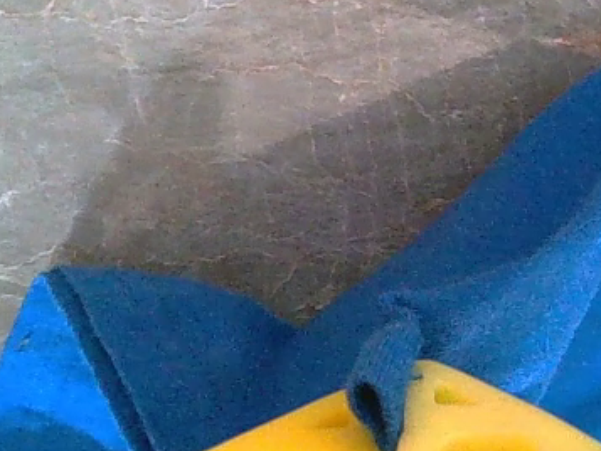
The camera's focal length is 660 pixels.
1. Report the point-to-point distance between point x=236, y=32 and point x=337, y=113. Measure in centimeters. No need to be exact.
4
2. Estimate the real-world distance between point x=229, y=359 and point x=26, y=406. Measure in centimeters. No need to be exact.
6
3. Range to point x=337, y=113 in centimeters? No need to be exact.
21
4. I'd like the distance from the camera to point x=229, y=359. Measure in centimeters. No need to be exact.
20
